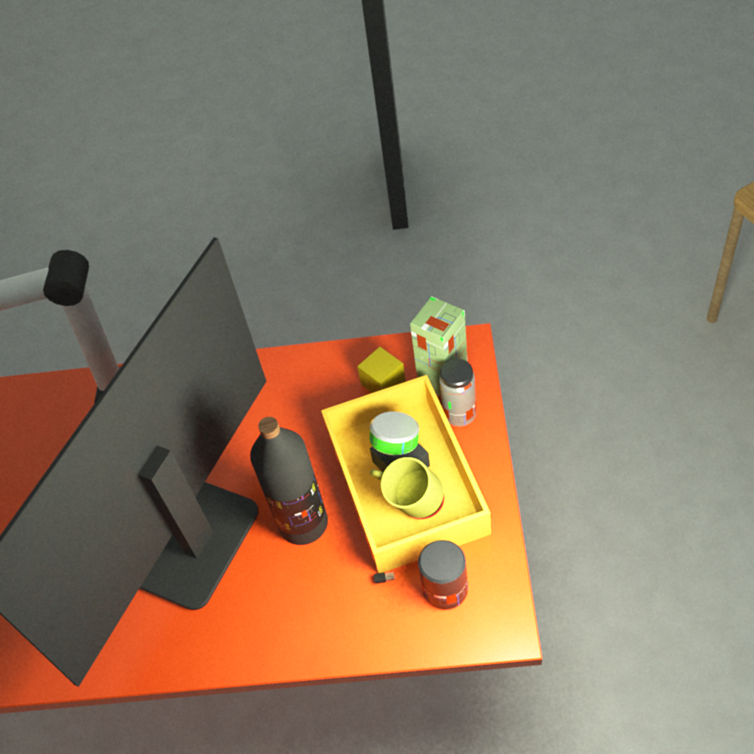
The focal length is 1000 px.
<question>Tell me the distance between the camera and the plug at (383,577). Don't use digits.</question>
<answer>Five feet.</answer>
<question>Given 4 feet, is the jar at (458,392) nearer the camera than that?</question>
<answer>No.</answer>
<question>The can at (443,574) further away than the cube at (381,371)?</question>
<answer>No.</answer>
